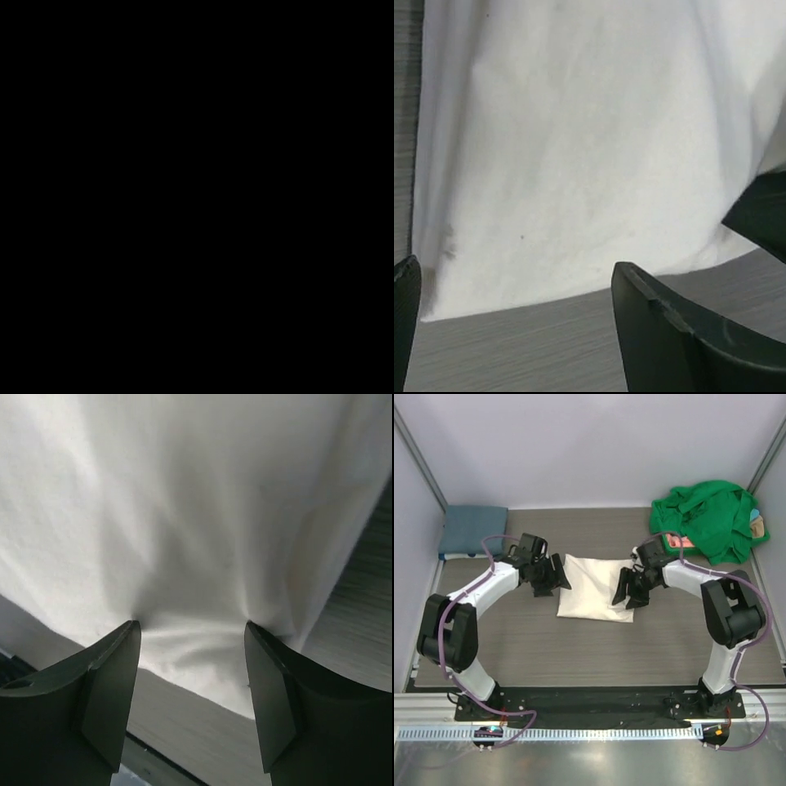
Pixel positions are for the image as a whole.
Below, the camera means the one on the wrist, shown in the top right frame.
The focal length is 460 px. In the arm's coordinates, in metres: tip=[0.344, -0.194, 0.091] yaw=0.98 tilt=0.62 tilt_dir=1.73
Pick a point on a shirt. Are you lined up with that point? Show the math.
Shirt: at (599, 126)
Going straight down, the gripper lands at: (465, 206)
Offset right in the picture ~ 0.059 m
Offset up in the picture ~ 0.027 m
Picture right, in the arm's axes = (cos(yaw), sin(yaw)) = (cos(0.98), sin(0.98)) = (0.557, 0.830)
Picture up, in the arm's axes = (-sin(yaw), cos(yaw)) = (-0.830, 0.557)
Move = offset right * picture right + offset up * picture up = 0.059 * (0.557, 0.830) + 0.027 * (-0.830, 0.557) = (0.010, 0.064) m
New position = tip + move = (0.344, -0.194) + (0.010, 0.064) = (0.354, -0.130) m
Length of the move = sqrt(0.010**2 + 0.064**2) = 0.065 m
Lined up (within 0.02 m)? 0.065 >= 0.02, so no
